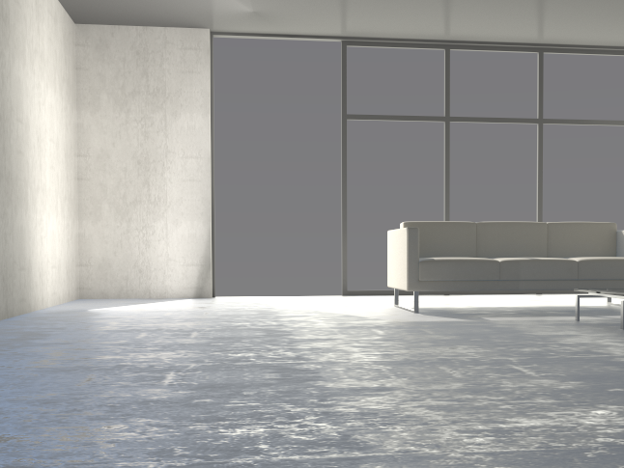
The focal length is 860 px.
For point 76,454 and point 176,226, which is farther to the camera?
point 176,226

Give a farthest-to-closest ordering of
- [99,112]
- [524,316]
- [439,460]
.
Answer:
1. [99,112]
2. [524,316]
3. [439,460]

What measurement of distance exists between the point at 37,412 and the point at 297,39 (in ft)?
21.7

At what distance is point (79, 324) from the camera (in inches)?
198

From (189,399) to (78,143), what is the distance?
6034mm

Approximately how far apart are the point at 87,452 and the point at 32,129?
497cm

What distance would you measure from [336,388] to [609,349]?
59.8 inches

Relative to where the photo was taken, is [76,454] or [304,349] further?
[304,349]

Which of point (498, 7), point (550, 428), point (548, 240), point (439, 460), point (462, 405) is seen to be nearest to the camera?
point (439, 460)

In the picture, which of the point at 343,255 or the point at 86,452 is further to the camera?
the point at 343,255

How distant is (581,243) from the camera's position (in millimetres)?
6549

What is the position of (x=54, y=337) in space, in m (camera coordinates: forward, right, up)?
(4.26, -1.26, -0.51)

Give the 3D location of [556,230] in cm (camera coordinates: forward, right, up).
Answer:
(654, 189, 3)

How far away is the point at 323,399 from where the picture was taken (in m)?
2.35

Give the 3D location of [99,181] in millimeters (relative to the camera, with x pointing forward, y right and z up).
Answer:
(8021, -1940, 470)

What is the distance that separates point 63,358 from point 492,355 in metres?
1.68

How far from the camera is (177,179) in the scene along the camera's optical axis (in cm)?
808

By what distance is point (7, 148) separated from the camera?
5.64 metres

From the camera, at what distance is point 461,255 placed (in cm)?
647

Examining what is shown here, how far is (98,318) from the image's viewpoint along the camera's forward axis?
18.0 ft

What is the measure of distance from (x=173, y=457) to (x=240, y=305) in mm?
5186

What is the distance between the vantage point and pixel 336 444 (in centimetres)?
179

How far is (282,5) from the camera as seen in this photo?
7.35m
